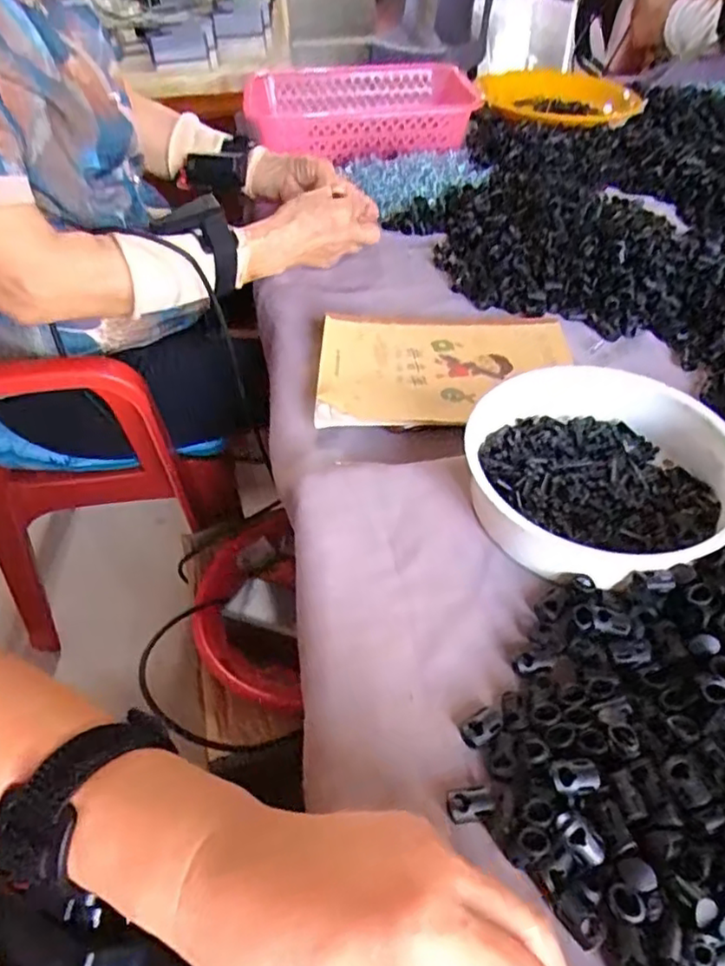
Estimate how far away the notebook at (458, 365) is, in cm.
51.3
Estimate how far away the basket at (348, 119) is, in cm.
83.1
